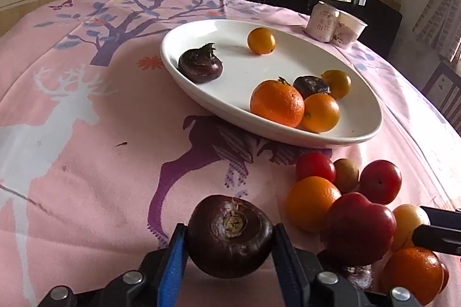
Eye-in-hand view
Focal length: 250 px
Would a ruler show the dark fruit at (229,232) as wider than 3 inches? no
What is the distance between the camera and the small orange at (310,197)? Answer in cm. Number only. 14.6
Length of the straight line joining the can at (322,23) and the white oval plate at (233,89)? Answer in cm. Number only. 39.0
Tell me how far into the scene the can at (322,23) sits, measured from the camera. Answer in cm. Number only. 46.6
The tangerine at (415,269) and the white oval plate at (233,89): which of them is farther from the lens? white oval plate
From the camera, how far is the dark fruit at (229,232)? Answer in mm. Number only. 111
